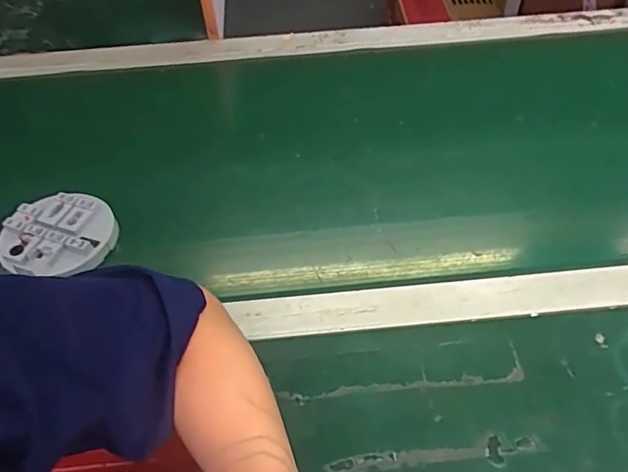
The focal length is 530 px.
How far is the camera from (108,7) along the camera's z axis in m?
0.829

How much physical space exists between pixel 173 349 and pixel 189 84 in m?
0.476

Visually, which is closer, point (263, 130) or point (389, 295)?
point (389, 295)

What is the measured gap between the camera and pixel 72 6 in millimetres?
822

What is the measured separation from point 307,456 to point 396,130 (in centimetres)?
43.1

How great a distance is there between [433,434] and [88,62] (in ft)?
2.113

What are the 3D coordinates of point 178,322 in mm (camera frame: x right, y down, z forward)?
(-90, 57, 354)

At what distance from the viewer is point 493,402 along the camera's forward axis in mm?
385

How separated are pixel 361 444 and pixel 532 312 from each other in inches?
7.04

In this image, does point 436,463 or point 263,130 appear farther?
point 263,130

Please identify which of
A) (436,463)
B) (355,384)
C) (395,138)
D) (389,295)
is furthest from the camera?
(395,138)

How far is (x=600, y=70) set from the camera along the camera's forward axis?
0.671 m

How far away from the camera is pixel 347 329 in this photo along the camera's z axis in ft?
1.407

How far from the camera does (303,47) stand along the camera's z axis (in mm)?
723

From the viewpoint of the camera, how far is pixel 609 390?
388 mm

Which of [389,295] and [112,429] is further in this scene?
[389,295]

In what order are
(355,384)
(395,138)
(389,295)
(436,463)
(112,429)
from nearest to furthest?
(112,429) < (436,463) < (355,384) < (389,295) < (395,138)

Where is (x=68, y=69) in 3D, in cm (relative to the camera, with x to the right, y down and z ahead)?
(-33.2, -22.5, 72.6)

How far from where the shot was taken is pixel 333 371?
0.406 meters

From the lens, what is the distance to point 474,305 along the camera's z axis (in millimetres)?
437

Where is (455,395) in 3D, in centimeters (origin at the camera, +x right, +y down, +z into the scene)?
(10.5, 11.8, 39.0)

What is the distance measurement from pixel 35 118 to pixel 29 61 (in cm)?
7.5

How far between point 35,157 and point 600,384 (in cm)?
72.2
